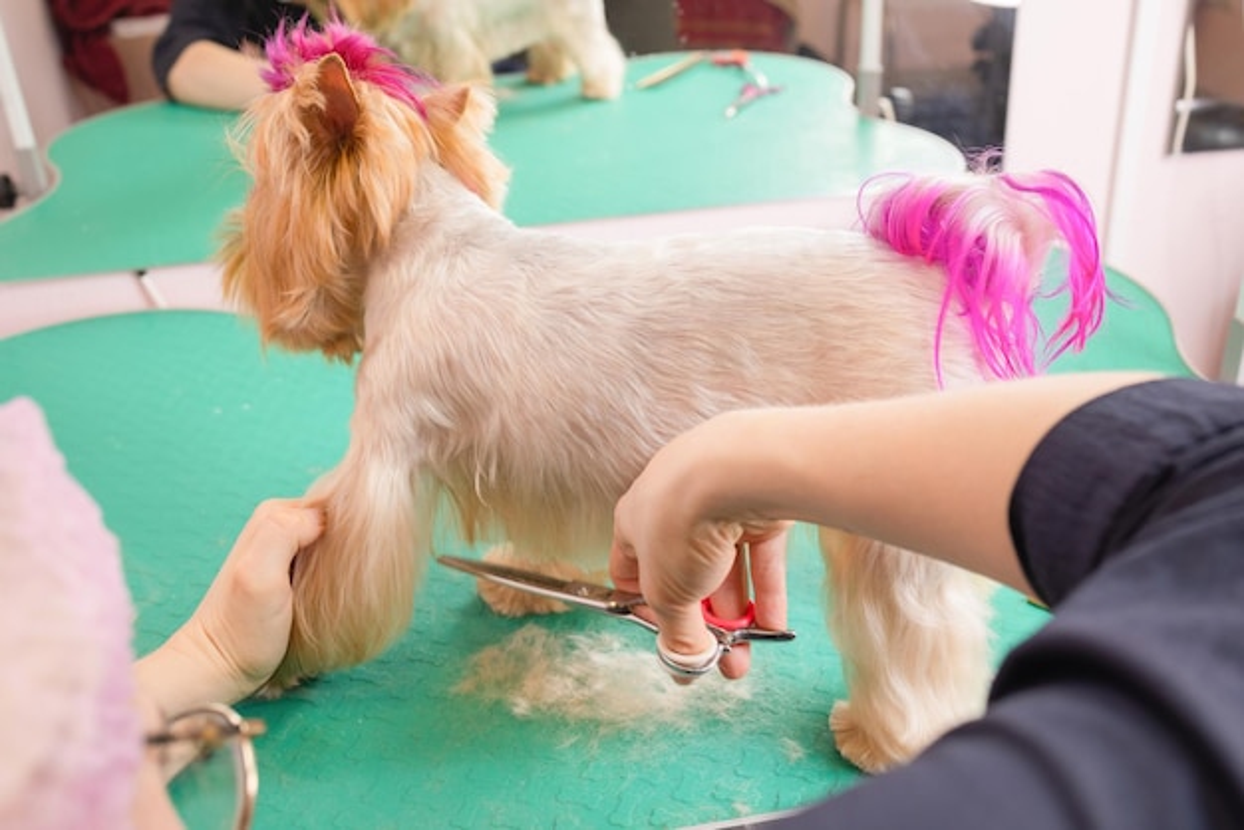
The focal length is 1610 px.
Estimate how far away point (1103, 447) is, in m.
0.447
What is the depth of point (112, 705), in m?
0.394
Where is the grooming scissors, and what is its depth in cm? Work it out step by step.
Position in the image: (624, 608)
Edges: (438, 556), (791, 636)
Size in pixels = sqrt((791 - 438)**2 + (636 - 556)**2) = 362 px
Actual size ~ 16.0 cm
Depth = focal length * actual size / size in pixels = 1610 * 16.0 / 362 = 71.2 cm
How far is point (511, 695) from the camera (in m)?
0.743
